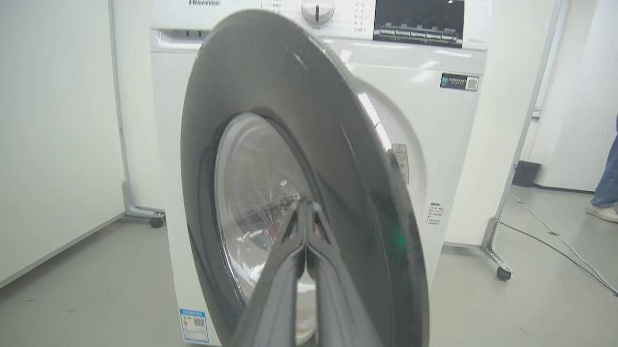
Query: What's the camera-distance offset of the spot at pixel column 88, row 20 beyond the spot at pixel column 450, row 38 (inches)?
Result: 15.8
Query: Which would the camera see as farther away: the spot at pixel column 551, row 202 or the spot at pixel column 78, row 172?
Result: spot at pixel column 551, row 202
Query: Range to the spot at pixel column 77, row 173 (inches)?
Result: 33.1
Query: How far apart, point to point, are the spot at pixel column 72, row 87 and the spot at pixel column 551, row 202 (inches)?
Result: 137.6
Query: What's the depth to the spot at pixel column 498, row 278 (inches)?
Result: 39.4
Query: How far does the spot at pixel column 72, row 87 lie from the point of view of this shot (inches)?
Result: 30.4
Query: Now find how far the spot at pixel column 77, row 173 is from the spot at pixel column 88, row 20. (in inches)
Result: 21.9
